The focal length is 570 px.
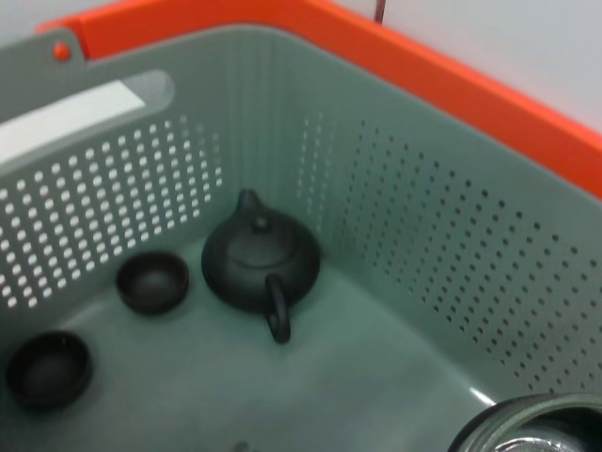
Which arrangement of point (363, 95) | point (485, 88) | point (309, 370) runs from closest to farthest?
point (485, 88) → point (363, 95) → point (309, 370)

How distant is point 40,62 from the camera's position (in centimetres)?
26.9

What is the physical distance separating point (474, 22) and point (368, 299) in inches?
7.94

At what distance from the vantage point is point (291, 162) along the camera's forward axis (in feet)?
1.282

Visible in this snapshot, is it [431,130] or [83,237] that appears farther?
[83,237]

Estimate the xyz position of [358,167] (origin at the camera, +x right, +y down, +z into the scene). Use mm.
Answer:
(32, -38, 350)

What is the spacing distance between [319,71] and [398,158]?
6.9 cm

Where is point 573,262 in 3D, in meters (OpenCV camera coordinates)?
(0.128, 0.016, 0.277)

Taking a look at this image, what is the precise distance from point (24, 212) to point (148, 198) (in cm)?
7.8

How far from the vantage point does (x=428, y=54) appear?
28.4 cm

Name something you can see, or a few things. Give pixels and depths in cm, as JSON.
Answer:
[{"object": "black teapot", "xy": [260, 264], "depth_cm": 36.9}]

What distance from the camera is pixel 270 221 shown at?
382 mm

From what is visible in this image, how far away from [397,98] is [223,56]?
10.6cm

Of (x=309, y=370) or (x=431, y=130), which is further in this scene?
(x=309, y=370)

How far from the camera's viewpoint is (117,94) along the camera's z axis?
21.66 inches

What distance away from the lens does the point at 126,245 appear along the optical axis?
375 mm

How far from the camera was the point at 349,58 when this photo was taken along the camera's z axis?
1.032 feet

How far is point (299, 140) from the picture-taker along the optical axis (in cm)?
37.4
